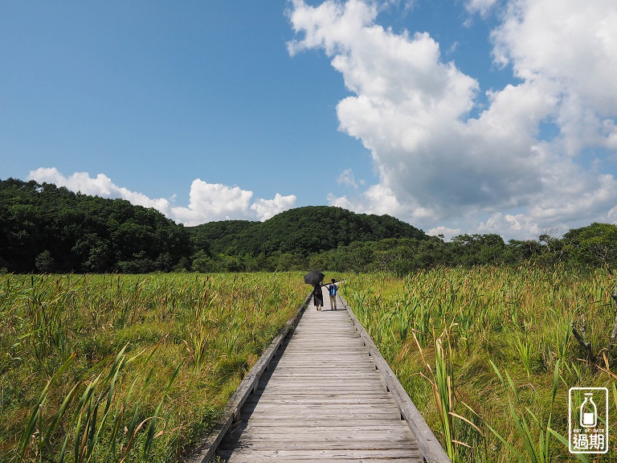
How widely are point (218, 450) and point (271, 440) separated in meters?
0.49

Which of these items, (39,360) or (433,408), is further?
(39,360)

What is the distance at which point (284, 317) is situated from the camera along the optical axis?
8.31 meters

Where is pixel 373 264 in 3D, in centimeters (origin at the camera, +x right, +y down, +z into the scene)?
(640, 330, 3094)

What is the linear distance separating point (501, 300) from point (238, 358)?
5.51 metres

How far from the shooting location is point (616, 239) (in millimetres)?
15820

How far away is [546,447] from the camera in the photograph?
2.02m

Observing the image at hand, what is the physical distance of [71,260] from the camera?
143ft

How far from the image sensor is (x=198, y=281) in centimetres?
995

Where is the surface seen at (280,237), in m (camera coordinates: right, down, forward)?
(-5.63, 1.22, 63.50)

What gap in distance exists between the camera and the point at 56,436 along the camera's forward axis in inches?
113

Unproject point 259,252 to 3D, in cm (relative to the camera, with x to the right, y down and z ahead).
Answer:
(-970, 425, 6241)

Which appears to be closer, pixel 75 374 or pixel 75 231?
pixel 75 374

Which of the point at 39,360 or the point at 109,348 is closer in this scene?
the point at 39,360

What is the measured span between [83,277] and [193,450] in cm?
603

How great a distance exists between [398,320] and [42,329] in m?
5.85

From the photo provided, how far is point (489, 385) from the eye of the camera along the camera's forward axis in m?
4.05

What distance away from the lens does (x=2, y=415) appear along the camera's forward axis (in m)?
2.70

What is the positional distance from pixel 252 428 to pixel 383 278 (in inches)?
650

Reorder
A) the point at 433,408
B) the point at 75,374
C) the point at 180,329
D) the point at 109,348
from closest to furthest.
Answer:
the point at 433,408, the point at 75,374, the point at 109,348, the point at 180,329

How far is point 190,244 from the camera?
5669 cm

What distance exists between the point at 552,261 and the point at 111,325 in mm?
19601

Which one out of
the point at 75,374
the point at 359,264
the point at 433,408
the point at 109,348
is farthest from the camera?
the point at 359,264
